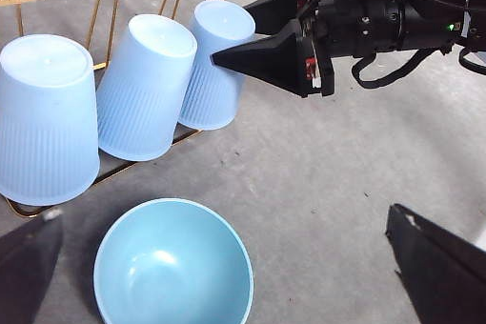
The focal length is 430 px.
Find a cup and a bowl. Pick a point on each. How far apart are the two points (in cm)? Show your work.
Cup: pixel (44, 162), depth ~ 30.7 cm
Bowl: pixel (173, 272), depth ~ 36.7 cm
Difference in the image plane ~ 13.0 cm
Depth difference = 36.7 - 30.7 = 6.0 cm
Total distance = sqrt(difference in the image plane**2 + depth difference**2) = sqrt(13.0**2 + 6.0**2) = 14.3 cm
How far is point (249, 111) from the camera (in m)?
0.546
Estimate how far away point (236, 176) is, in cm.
47.2
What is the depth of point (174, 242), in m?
0.372
